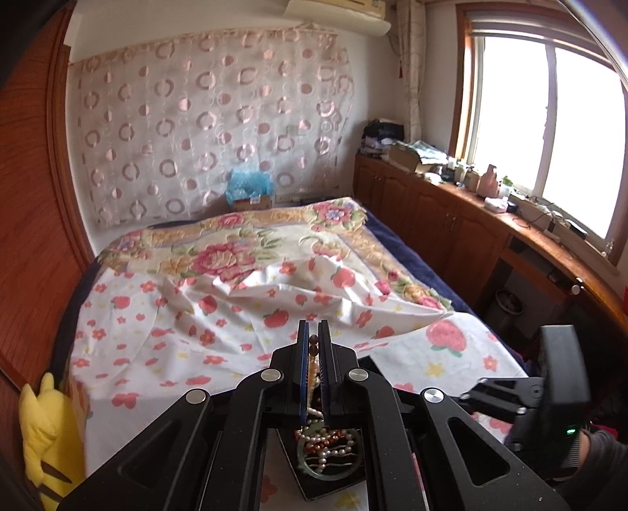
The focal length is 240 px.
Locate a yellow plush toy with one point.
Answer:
(43,436)

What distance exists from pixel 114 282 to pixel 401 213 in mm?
1821

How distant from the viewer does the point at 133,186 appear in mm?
1416

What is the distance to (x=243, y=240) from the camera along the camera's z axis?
1100 mm

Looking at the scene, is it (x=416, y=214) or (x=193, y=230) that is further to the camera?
(x=416, y=214)

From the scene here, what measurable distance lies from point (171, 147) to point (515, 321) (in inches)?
106.85

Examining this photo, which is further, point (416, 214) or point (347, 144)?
point (347, 144)

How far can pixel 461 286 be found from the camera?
1.322 m

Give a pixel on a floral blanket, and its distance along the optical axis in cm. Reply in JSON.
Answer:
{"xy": [243, 252], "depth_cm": 101.8}

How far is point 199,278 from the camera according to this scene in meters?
0.828

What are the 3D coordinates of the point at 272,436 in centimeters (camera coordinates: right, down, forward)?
(-4.7, 19.3, 22.5)

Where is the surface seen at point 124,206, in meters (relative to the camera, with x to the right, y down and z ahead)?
(-1.519, -0.487, 1.454)

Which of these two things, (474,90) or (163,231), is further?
(474,90)

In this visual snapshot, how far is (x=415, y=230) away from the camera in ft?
5.299

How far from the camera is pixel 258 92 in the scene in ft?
4.726

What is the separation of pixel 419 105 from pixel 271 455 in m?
2.321

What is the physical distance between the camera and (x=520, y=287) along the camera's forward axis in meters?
1.220

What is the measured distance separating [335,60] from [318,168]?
100.9cm

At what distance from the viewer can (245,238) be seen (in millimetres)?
1107
